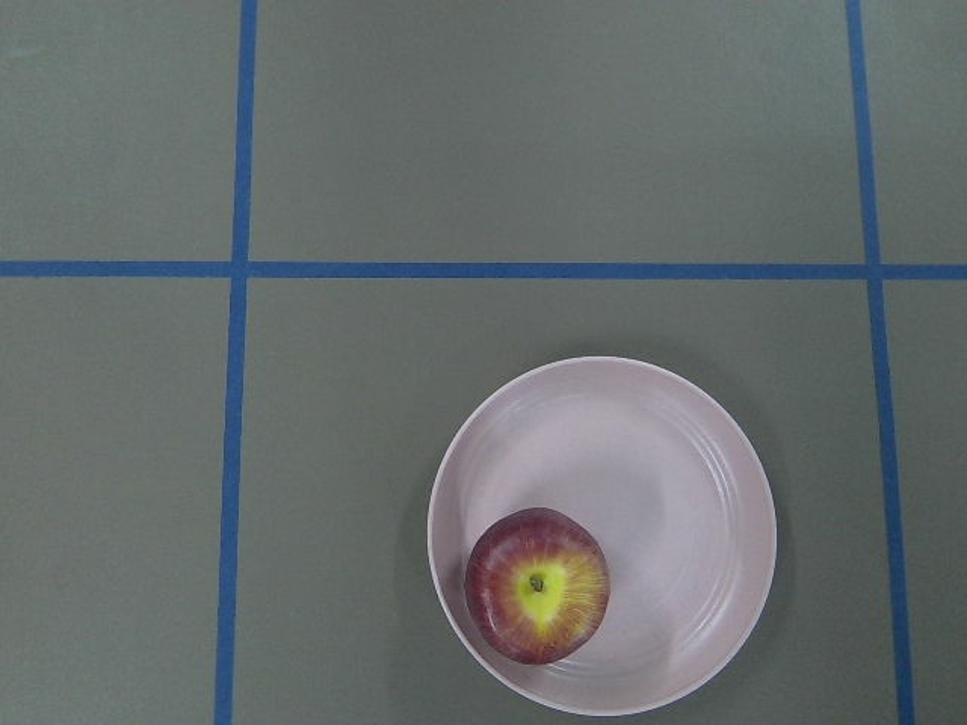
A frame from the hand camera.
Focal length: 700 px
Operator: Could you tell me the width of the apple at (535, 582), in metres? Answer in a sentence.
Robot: The real width of the apple at (535, 582) is roughly 0.075 m.
